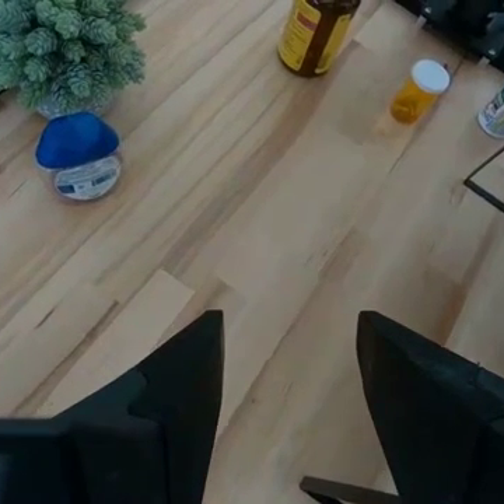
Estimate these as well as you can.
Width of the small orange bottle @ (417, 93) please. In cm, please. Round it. 4cm
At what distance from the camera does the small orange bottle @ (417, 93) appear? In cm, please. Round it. 53cm
